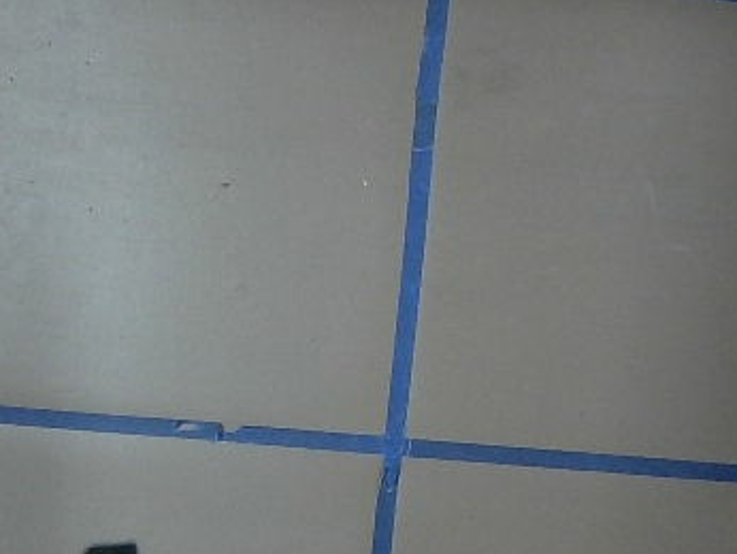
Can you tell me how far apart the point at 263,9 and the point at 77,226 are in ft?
0.461

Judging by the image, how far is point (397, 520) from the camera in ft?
1.732

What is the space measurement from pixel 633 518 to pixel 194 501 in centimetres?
22.9

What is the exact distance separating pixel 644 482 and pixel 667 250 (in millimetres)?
125

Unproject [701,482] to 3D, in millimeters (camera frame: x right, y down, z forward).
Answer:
(172, 106, 519)

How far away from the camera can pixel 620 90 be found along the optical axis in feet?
1.508

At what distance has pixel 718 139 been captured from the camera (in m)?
0.466

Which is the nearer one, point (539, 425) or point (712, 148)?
point (712, 148)

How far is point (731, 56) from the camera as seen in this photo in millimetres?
454

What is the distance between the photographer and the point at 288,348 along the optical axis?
1.640 feet

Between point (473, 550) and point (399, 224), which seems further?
point (473, 550)

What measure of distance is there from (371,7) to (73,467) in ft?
0.924

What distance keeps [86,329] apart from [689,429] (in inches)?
12.20

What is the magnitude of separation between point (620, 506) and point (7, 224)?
34.3cm

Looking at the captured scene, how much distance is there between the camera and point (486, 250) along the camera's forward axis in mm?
484

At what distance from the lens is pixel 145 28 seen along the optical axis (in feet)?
1.488

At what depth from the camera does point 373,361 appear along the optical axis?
1.645 ft

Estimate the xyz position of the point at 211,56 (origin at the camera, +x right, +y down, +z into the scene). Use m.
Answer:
(-0.074, -0.104, 0.457)

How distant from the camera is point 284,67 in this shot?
18.04 inches

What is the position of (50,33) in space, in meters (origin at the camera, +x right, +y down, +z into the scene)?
(-0.150, -0.114, 0.455)
